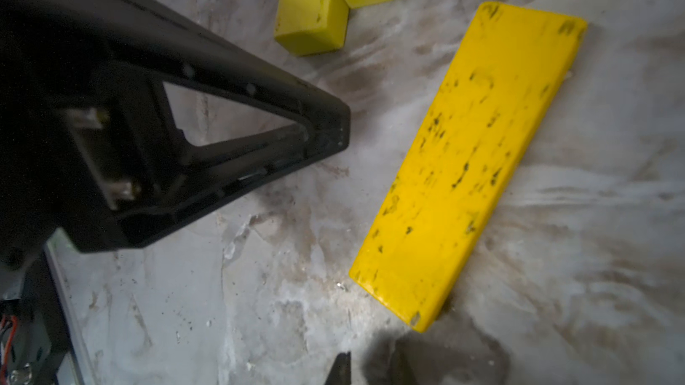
For a 0.069 m opening, is the deep yellow block @ column 467, row 166 narrow enough?
1: Yes
2: No
1

depth of the bench @ column 628, row 263
1: 0.074 m
2: 0.127 m
1

